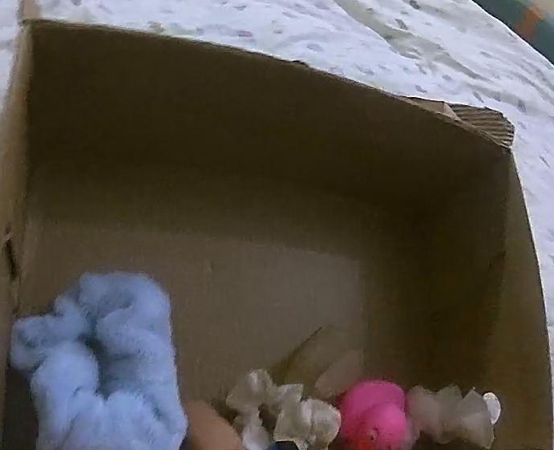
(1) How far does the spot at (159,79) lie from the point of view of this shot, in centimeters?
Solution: 22.3 centimeters
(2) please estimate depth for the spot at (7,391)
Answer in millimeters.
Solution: 189 millimeters
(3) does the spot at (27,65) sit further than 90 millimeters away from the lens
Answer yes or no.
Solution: Yes
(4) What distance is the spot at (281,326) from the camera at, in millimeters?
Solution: 283 millimeters
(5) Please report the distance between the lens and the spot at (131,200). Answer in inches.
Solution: 10.8 inches
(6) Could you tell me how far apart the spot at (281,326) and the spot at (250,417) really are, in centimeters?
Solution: 6.1 centimeters
